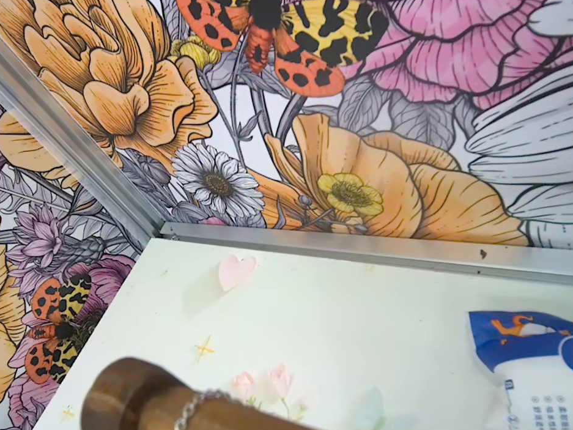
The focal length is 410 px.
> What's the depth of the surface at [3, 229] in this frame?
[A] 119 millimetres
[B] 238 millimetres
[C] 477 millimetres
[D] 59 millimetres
C
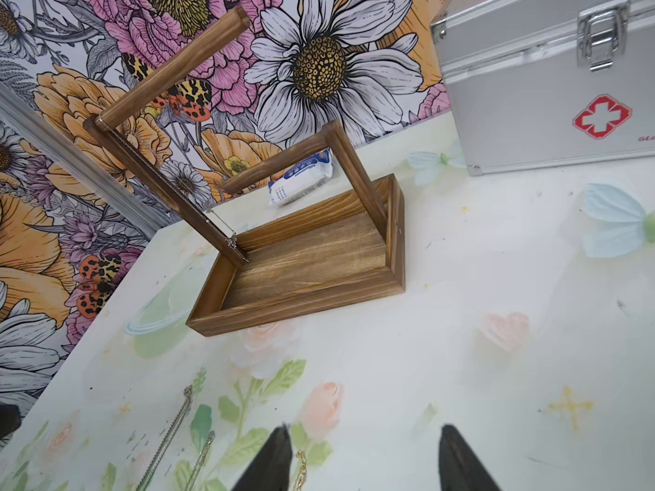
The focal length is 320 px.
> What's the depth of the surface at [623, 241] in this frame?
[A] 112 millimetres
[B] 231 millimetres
B
